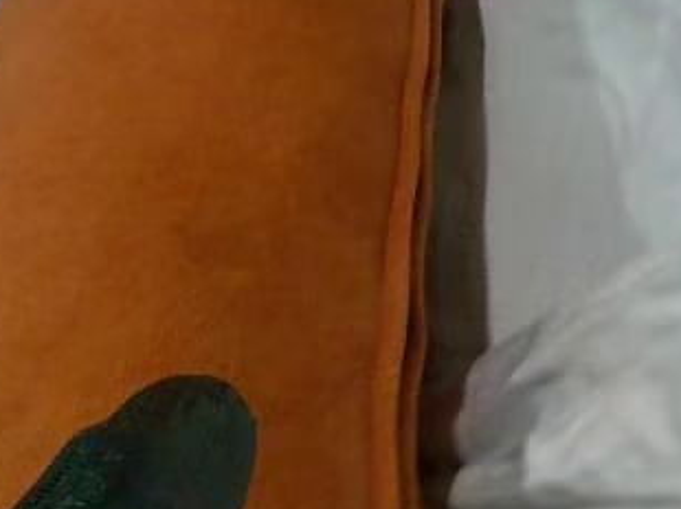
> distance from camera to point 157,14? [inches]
10.8 in
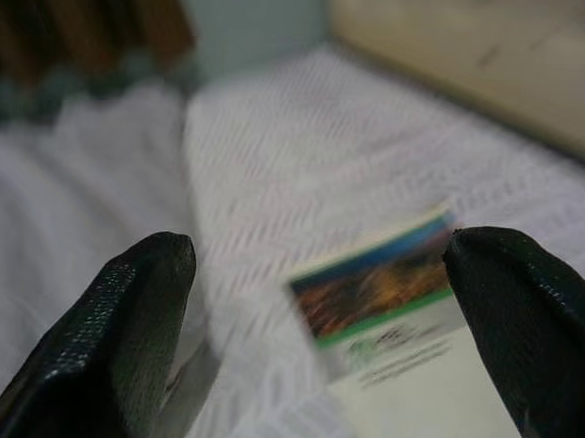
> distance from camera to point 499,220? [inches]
11.5 in
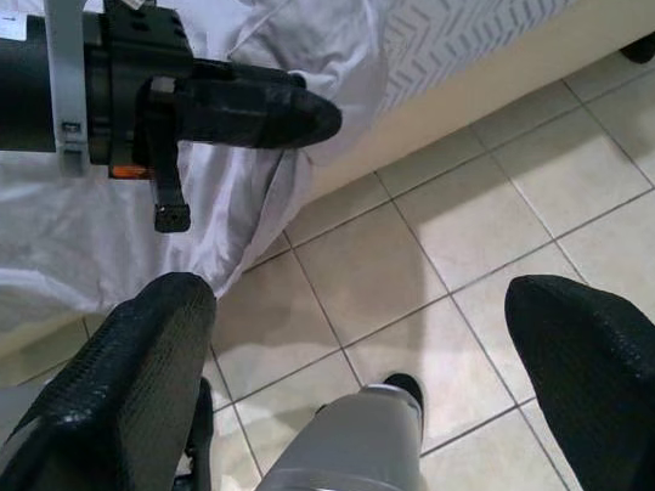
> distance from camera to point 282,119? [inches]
9.2 in
